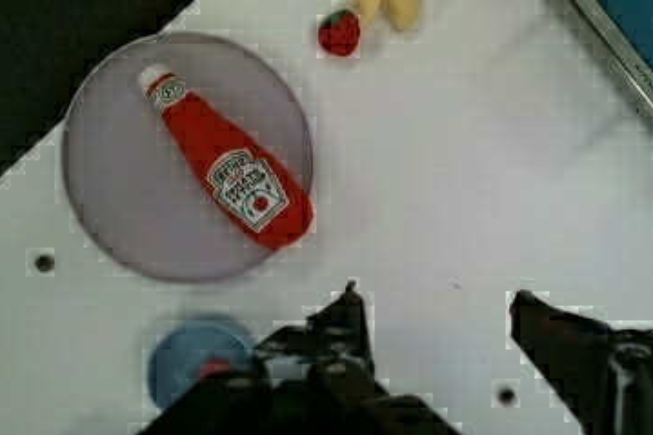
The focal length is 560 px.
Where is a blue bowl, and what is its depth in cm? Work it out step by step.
Position in the image: (195, 363)
Edge pixels: (147, 379), (247, 329)
Size in the image = √((247 - 147)² + (379 - 329)²) = 112 px
Physical size ≈ 10.7 cm
Depth = focal length × physical size / size in the image = 560 × 10.7 / 112 = 53.5 cm
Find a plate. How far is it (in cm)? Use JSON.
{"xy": [120, 226], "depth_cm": 56.1}
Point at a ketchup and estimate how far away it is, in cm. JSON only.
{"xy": [230, 168], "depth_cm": 51.3}
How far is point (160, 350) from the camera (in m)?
0.562
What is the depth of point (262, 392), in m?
0.104
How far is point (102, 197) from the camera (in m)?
0.556
